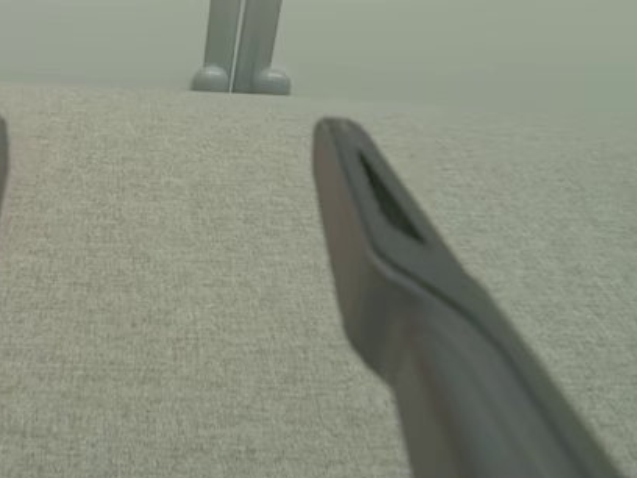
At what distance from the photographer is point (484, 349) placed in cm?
7.9

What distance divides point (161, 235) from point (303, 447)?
0.112 m

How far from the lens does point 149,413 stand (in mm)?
262

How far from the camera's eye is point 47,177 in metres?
0.352

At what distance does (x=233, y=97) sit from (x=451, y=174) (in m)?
0.147

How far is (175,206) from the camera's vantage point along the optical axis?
0.353m

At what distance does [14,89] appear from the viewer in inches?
17.08

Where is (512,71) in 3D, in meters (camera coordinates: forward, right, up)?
(0.893, 0.211, 0.188)

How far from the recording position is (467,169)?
43.9cm

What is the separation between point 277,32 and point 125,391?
59.3 centimetres

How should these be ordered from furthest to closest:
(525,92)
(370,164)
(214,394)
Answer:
(525,92) > (214,394) > (370,164)

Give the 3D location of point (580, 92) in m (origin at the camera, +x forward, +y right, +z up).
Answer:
(0.930, 0.289, 0.168)

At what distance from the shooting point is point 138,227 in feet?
1.099

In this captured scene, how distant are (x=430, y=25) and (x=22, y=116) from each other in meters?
0.540

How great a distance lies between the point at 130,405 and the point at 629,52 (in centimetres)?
81.3

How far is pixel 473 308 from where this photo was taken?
3.28 inches

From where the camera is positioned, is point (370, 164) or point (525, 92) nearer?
point (370, 164)

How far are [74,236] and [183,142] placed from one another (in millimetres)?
105

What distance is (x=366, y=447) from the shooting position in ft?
0.896

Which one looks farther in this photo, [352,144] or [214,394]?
[214,394]

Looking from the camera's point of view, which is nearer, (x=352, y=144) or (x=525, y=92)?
(x=352, y=144)

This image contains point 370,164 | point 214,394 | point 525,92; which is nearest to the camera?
point 370,164

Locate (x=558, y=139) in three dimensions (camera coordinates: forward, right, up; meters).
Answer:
(0.501, 0.142, 0.062)
